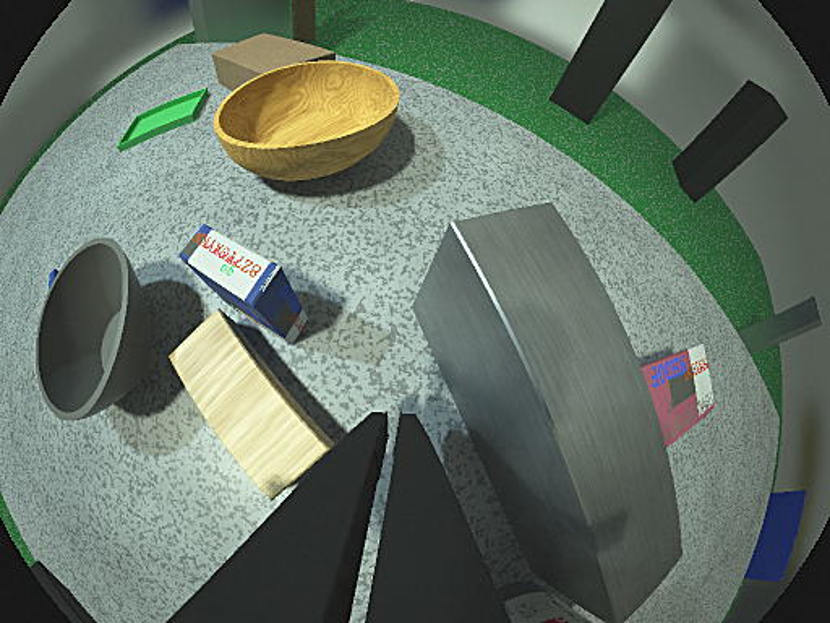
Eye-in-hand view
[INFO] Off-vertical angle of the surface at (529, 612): 0°
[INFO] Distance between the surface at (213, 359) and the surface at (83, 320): 12 centimeters
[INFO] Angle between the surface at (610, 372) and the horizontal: 0°
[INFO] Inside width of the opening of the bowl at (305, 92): 12 centimeters
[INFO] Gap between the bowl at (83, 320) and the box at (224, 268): 4 centimeters
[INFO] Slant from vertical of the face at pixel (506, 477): 0°
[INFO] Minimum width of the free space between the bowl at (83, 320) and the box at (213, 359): 2 centimeters
